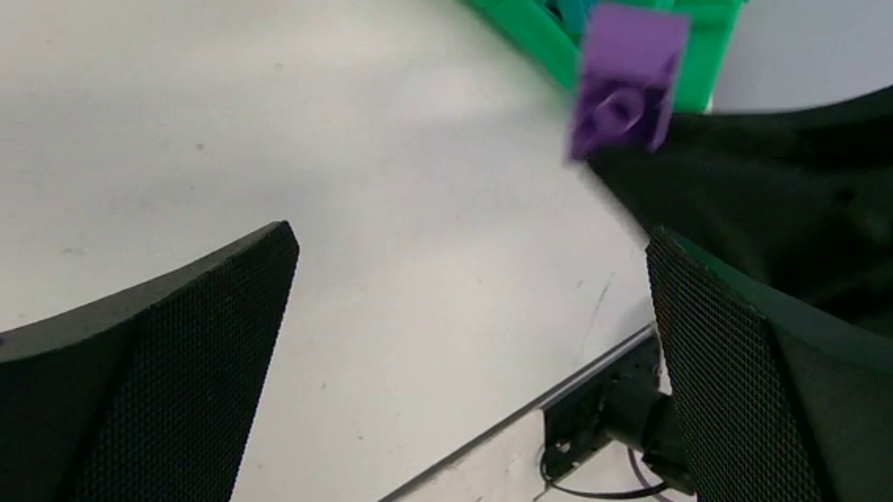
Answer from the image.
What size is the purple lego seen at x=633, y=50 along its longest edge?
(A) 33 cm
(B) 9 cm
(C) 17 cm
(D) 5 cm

(D) 5 cm

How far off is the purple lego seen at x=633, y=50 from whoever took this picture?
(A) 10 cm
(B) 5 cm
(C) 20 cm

(C) 20 cm

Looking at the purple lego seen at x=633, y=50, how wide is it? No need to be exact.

3 cm

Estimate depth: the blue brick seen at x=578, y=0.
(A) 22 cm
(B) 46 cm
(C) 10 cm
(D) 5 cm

(B) 46 cm

